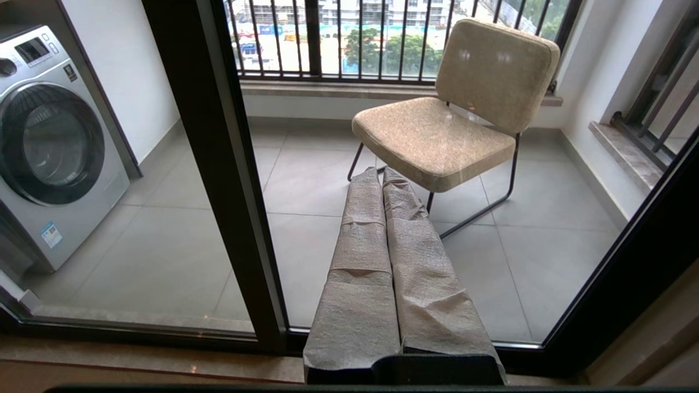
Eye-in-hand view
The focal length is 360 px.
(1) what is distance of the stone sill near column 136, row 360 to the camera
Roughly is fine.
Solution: 4 ft.
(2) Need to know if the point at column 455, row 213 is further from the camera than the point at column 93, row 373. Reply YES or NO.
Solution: YES.
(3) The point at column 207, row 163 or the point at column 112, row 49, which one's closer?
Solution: The point at column 207, row 163.
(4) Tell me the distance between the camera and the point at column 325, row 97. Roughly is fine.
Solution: 7 ft.
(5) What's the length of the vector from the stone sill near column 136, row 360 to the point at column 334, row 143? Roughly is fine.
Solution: 5 ft.
